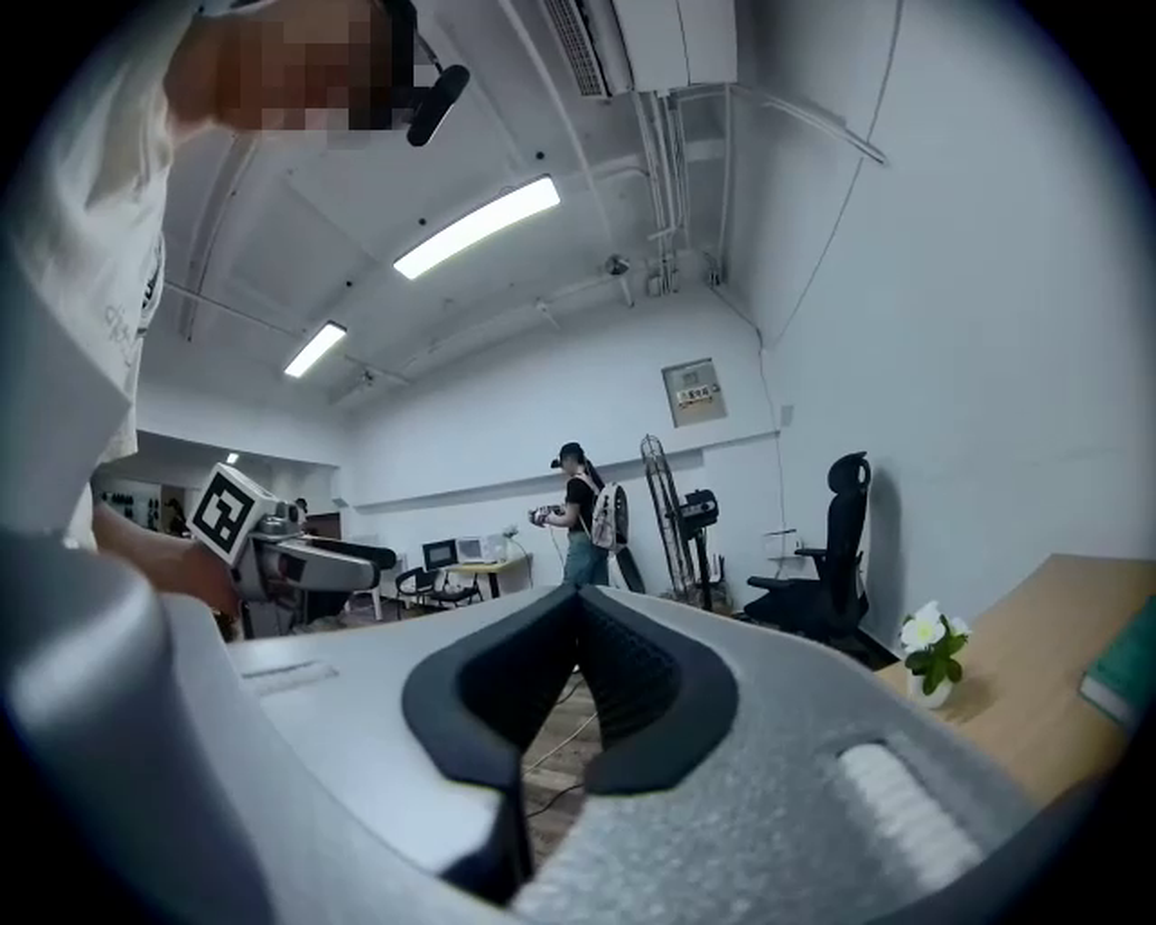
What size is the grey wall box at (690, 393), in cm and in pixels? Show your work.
Real size ≈ 44.1 cm
Endpoints: (669, 398), (721, 387)
Apparent size = √((721 - 669)² + (398 - 387)²) = 53 px
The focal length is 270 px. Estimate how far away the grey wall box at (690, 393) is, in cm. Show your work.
Distance from the camera = focal length · real size / apparent size = 270 · 44.1 / 53 = 224.7 cm
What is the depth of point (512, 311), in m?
2.346
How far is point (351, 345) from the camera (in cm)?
254.7
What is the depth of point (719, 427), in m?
2.031
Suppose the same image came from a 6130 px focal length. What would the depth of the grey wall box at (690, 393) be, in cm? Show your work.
Distance from the camera = focal length · real size / apparent size = 6130 · 44.1 / 53 = 5100.6 cm
